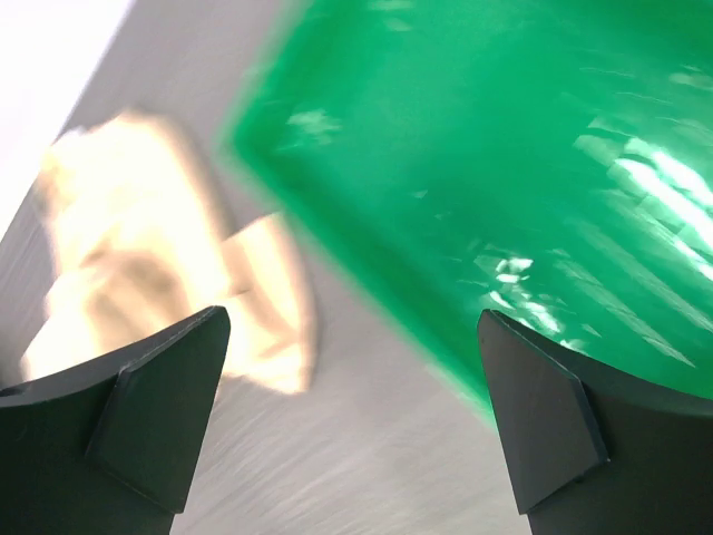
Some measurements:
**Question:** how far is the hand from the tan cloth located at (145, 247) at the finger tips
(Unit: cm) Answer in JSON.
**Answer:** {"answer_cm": 39.8}

